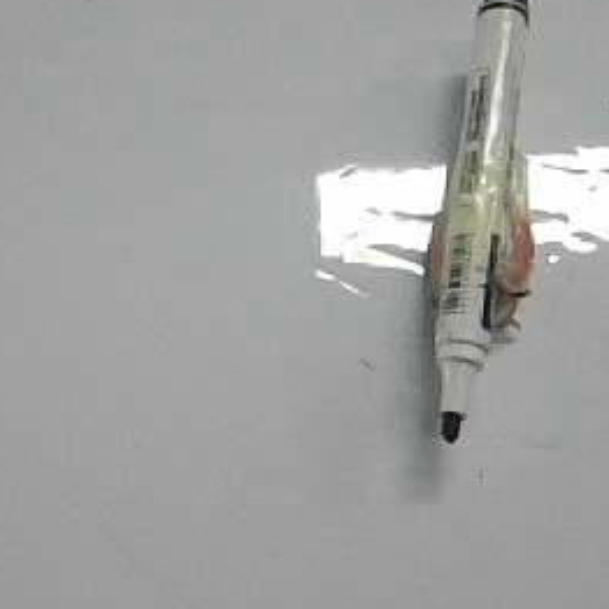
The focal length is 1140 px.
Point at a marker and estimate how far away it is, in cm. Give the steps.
Location: (477, 191)
Opposite edges: (443, 211), (506, 217)
Apparent size = sqrt((506 - 443)^2 + (217 - 211)^2) = 63 px
Actual size: about 1.7 cm
Distance = focal length * actual size / apparent size = 1140 * 1.7 / 63 = 30.8 cm
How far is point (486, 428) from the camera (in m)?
0.312
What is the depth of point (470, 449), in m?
0.310
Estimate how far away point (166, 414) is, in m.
0.312
